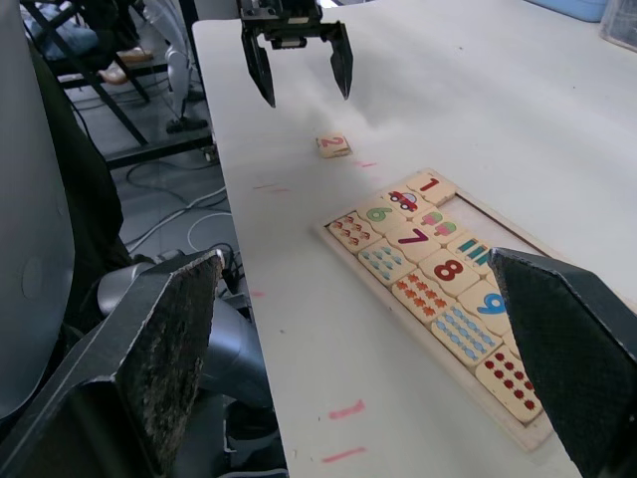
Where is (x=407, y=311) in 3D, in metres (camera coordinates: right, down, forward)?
(0.058, 0.048, 0.251)

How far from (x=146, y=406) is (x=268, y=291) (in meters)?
0.21

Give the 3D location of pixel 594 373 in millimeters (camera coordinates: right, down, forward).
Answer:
(46, 23, 64)

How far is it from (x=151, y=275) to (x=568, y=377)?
0.08 m

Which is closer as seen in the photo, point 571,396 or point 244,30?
point 571,396

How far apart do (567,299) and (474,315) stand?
185 millimetres

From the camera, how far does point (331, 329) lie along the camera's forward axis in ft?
0.81

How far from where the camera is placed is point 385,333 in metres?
0.24

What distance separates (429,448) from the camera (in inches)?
7.67

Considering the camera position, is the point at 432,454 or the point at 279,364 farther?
the point at 279,364

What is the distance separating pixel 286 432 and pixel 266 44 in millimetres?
555

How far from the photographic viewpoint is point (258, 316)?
259 millimetres

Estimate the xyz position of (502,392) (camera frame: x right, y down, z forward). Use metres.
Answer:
(0.101, 0.084, 0.209)

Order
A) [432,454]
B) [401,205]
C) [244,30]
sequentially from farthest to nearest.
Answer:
1. [244,30]
2. [401,205]
3. [432,454]

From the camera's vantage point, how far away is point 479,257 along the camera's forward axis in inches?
10.82

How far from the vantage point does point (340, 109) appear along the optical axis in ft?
1.46

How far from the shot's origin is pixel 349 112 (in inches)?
17.26

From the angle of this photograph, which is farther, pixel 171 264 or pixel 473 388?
pixel 473 388

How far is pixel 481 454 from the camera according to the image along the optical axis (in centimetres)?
19.1

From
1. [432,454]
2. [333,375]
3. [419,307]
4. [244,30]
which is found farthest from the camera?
[244,30]

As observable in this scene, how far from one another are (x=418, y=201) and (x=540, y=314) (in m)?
0.25

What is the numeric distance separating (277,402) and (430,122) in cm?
32.2

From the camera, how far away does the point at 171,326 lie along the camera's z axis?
72 mm
